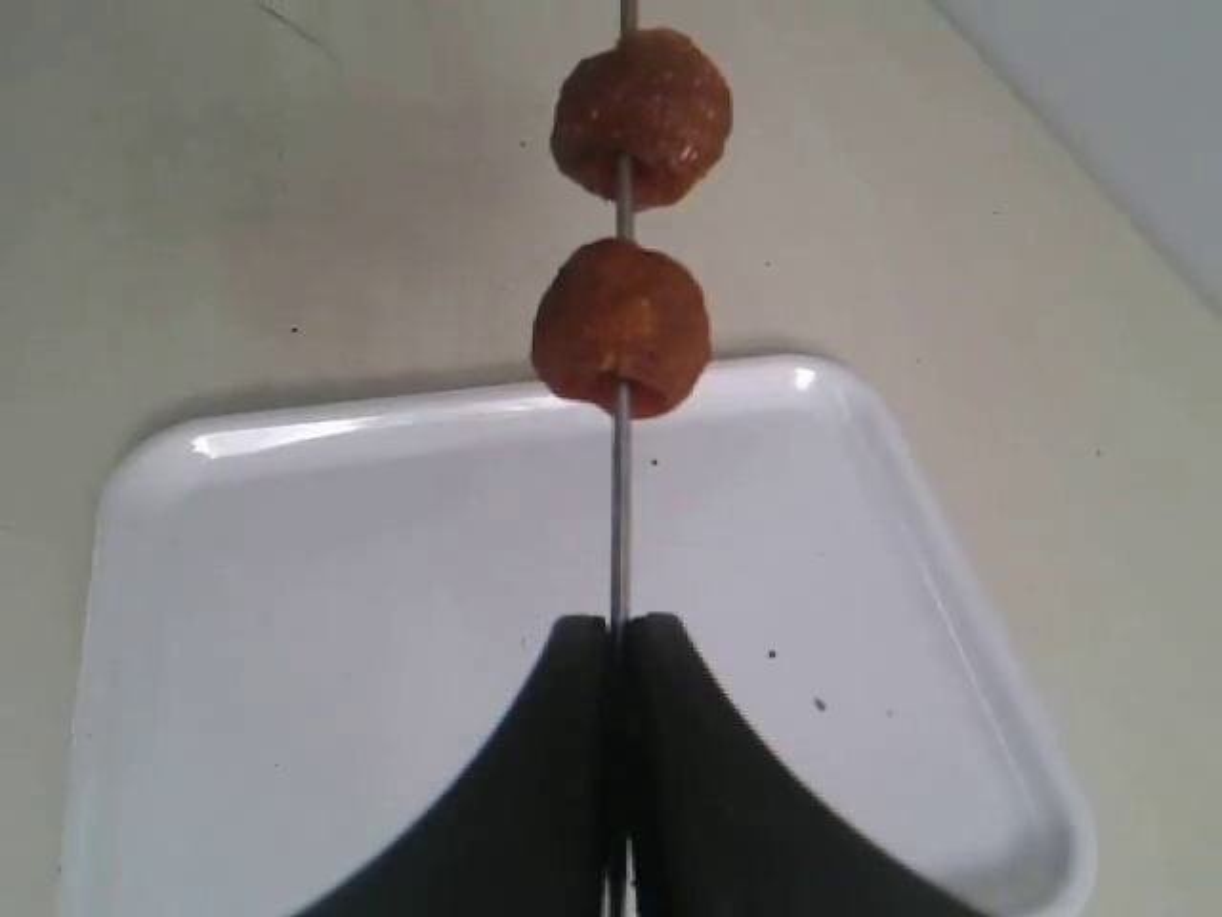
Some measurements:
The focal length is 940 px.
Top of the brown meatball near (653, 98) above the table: 19.7 cm
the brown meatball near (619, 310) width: 2.2 cm
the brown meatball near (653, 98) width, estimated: 2.3 cm
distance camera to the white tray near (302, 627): 27.7 cm
